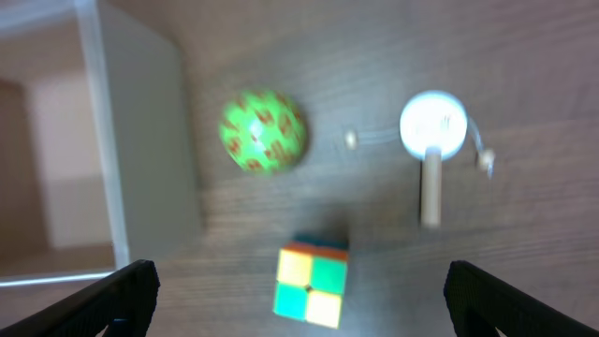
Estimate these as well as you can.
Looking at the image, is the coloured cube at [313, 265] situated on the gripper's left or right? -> right
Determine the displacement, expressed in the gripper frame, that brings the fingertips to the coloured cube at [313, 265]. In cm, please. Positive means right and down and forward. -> (1.1, 8.5, 9.9)
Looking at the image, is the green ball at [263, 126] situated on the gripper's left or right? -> left
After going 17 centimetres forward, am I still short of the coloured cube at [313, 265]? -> No
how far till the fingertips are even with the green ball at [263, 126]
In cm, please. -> 13.0
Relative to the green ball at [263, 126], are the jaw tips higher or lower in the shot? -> Lower
